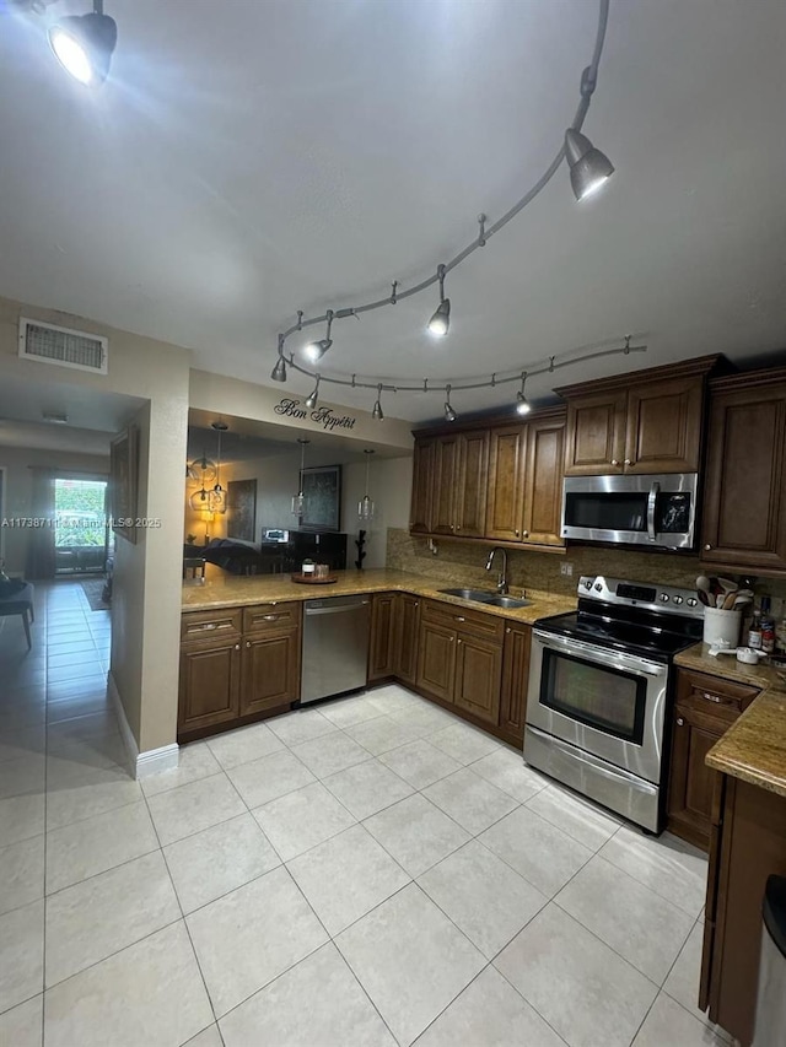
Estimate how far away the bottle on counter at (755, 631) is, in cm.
216.6
